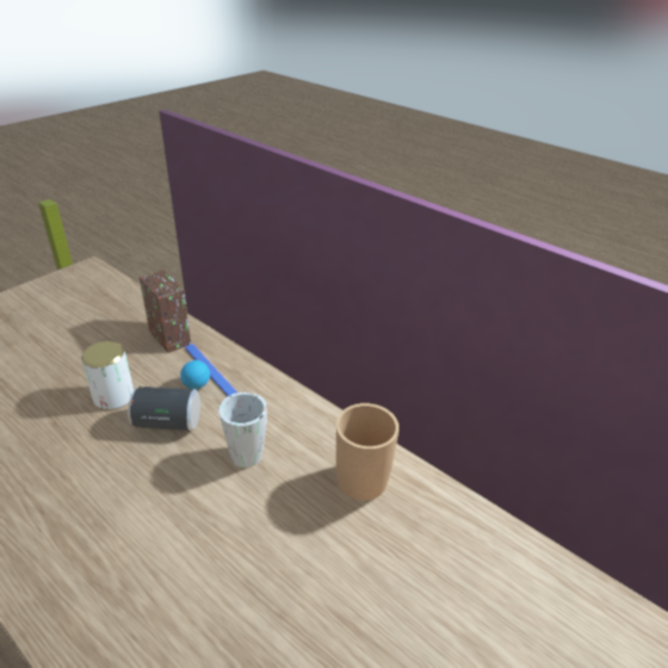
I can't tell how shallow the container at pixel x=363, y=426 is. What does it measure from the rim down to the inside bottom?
127 mm

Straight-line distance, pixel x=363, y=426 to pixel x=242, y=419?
208 mm

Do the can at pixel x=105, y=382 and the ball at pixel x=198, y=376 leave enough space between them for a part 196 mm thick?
no

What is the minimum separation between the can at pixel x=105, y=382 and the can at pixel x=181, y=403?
34 mm

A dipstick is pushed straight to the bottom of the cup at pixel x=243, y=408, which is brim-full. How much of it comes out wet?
109 mm

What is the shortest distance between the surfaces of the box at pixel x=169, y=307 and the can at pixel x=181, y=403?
162 mm

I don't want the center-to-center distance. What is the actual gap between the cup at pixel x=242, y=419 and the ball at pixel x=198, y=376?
155 mm

